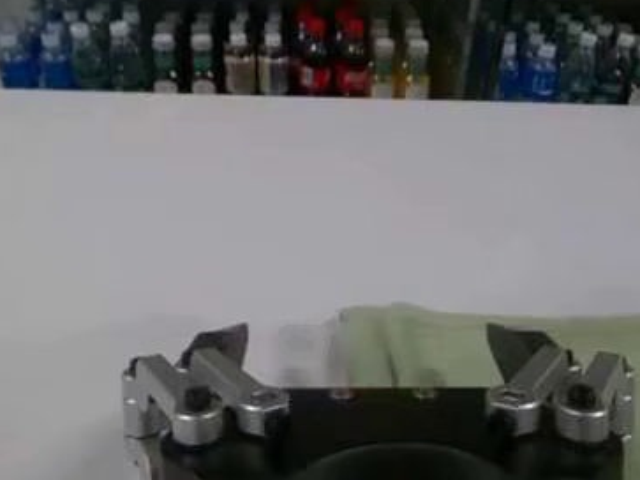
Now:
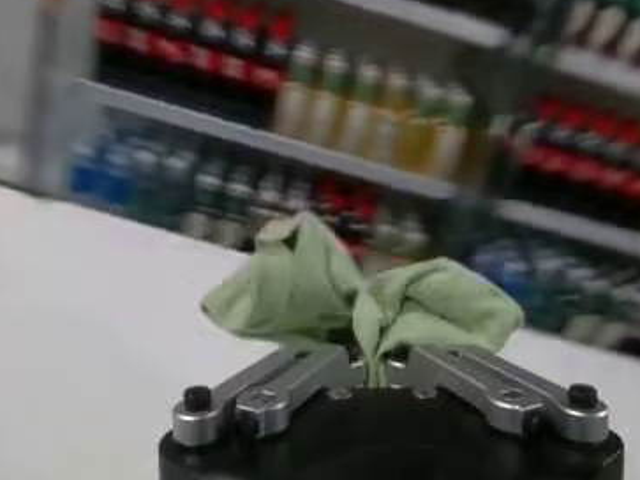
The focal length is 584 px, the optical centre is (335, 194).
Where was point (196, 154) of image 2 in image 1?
[139, 12]
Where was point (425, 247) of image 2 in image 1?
[436, 56]
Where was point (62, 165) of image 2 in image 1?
out of view
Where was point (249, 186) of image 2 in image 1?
[212, 34]
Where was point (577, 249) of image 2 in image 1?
[621, 11]
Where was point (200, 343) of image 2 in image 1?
[63, 243]
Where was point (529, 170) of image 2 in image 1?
out of view
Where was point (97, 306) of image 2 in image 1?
out of view
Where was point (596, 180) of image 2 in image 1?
out of view
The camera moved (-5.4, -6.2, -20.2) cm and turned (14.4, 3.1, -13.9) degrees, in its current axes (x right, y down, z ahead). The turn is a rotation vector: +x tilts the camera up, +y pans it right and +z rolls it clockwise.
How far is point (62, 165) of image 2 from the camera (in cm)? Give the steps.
Same point in image 1: out of view, so can't triangulate
Depth ~ 135.1 cm
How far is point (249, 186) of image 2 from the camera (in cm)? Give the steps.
Same point in image 1: (212, 34)
Lens distortion: small
Without the rotation = (212, 34) rotated by (-14.4, -3.1, 13.9) degrees = (208, 155)
Disparity in x = 208 - 249 = -41 px
Pixels from centre = 208 - 335 = -127 px
Depth = (focal length * move right - pixels from centre * move ahead) / disparity = (584 * (-5.4) - (-127) * (-20.2)) / (-41) = (-3153.6 - 2565.4) / (-41) = -5719 / (-41) = 139.5 cm
